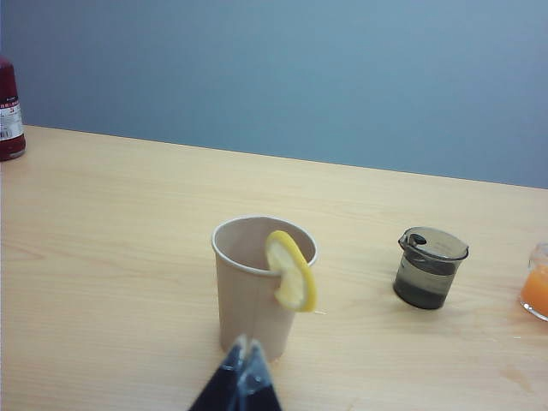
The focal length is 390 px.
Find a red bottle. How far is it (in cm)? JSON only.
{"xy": [12, 137], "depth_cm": 55.4}
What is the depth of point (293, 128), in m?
0.71
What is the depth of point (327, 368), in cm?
30.0
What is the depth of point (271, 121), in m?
0.70
